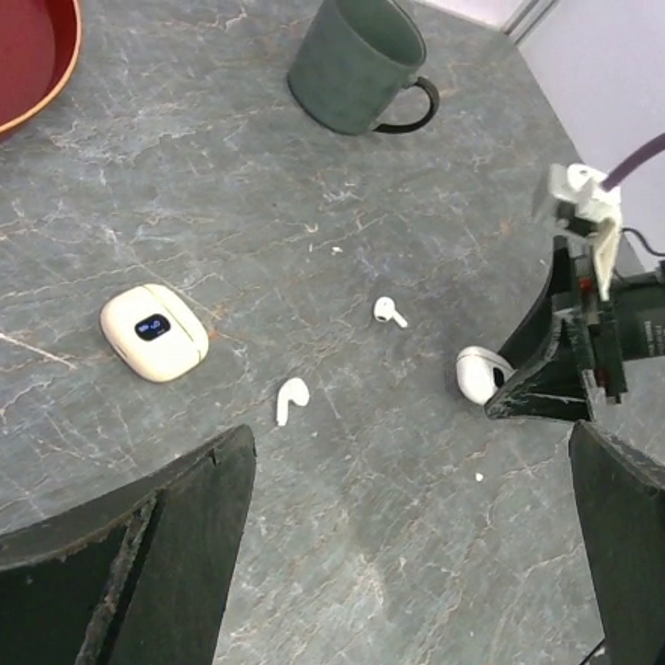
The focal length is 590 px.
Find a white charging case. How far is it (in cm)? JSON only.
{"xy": [150, 327], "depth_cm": 31.0}
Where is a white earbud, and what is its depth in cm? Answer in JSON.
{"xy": [294, 391], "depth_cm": 36.5}
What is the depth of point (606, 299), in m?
0.360
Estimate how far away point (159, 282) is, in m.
0.351
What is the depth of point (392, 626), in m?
0.346
